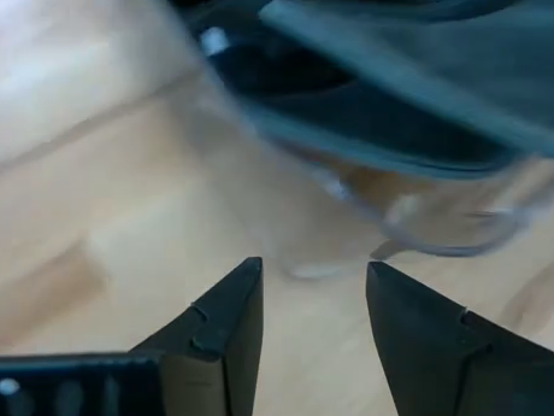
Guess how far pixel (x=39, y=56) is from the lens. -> Seen from the camera, pixel (x=39, y=56) lies at a depth of 0.182 meters.
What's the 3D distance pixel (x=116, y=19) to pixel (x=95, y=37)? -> A straight line from pixel (x=116, y=19) to pixel (x=95, y=37) would be 0.015 meters long.
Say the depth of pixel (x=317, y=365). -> Pixel (x=317, y=365) is at a depth of 0.163 meters.
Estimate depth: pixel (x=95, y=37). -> Pixel (x=95, y=37) lies at roughly 0.191 meters from the camera.
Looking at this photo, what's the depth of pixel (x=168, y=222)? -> The range from the camera to pixel (x=168, y=222) is 0.169 meters.
